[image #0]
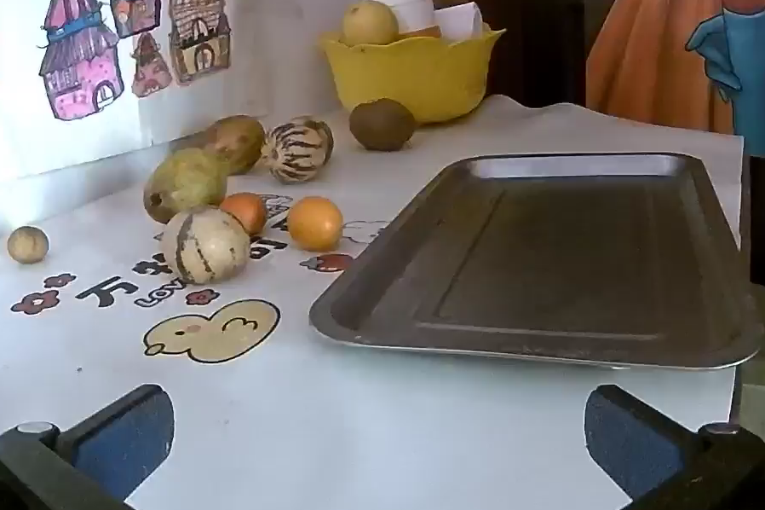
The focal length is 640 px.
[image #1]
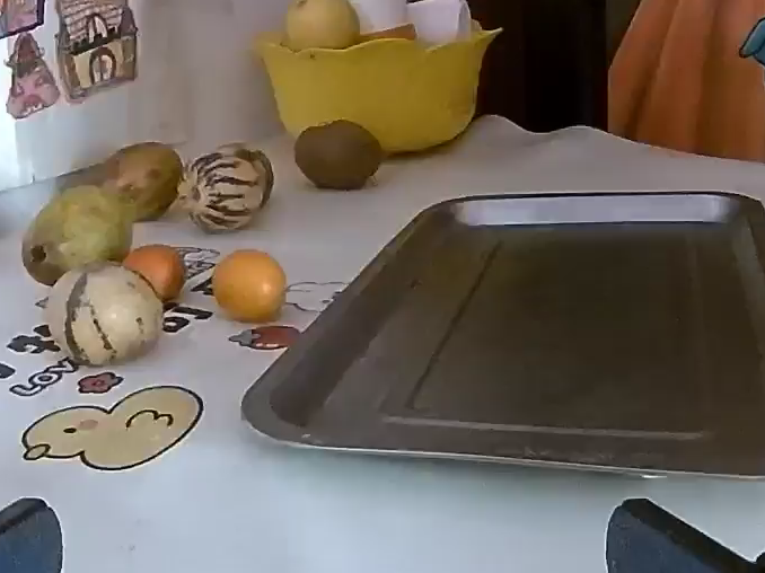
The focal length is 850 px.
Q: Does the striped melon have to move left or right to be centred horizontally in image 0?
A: right
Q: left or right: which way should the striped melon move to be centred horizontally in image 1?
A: right
